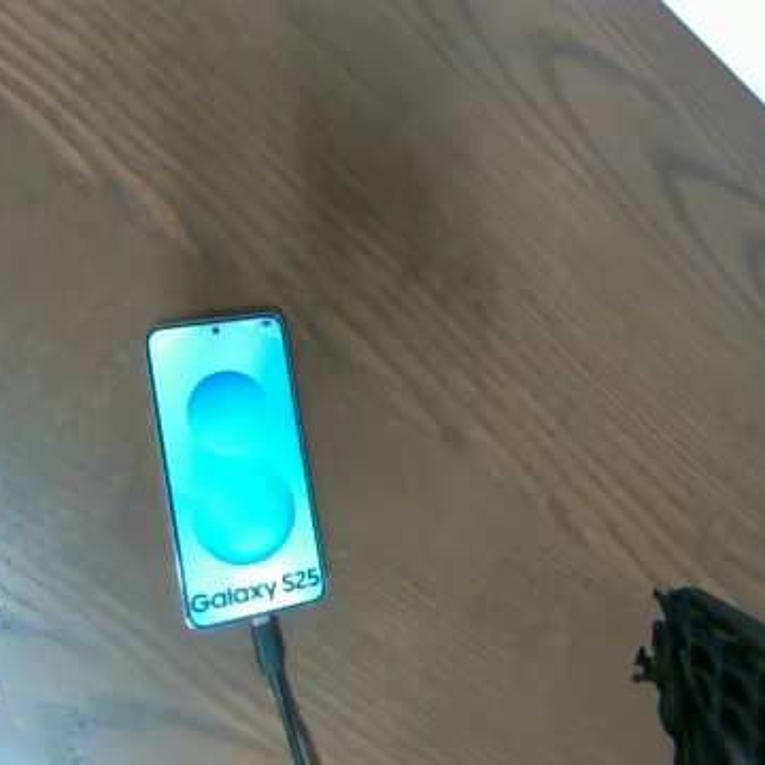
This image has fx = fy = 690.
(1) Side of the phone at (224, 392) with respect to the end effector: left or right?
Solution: left
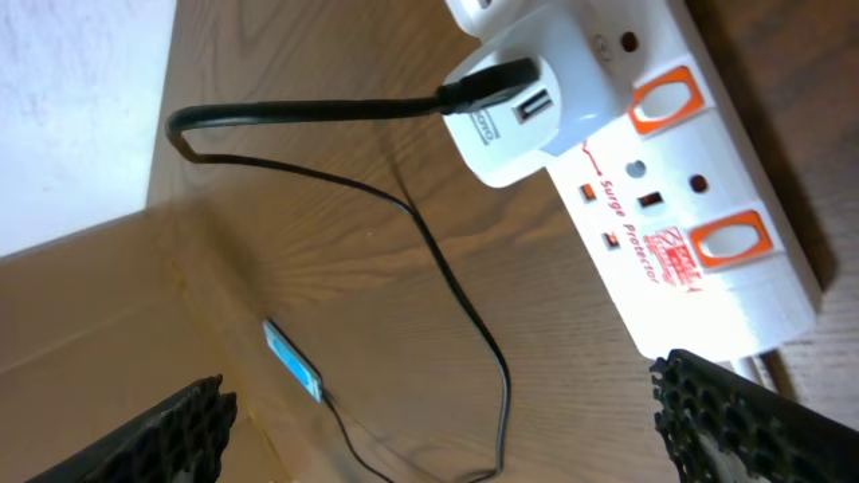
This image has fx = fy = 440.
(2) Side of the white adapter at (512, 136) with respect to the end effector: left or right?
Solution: right
